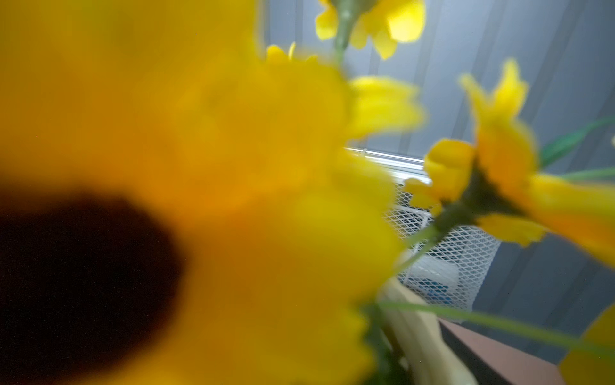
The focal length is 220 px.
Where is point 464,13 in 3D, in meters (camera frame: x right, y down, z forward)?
(0.209, -0.207, 0.272)

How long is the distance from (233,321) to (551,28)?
39.3 centimetres

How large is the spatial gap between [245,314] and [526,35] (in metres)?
0.39

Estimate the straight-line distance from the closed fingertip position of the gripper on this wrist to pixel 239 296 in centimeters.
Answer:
6.5

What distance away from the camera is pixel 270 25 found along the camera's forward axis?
1.171 ft

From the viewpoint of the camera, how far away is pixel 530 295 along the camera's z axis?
314 mm

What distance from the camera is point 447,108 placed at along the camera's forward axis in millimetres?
318

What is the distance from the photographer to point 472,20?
0.27m

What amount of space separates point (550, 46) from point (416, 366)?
362 millimetres

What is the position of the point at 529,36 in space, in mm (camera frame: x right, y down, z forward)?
(264, -162, 246)

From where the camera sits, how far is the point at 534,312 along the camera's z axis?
0.32 m

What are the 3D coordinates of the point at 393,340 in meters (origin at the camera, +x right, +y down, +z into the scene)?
(0.026, 0.039, 0.059)

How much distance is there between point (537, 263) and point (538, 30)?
0.901 feet

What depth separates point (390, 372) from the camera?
6.0cm

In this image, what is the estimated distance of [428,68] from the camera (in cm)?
31.0

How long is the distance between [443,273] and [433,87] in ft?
0.79

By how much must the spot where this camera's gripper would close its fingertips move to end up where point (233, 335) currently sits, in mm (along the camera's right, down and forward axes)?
(-12, -26, -57)

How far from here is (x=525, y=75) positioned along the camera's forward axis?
0.26 metres

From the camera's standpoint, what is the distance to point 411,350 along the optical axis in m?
0.05

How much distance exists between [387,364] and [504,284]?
0.40m
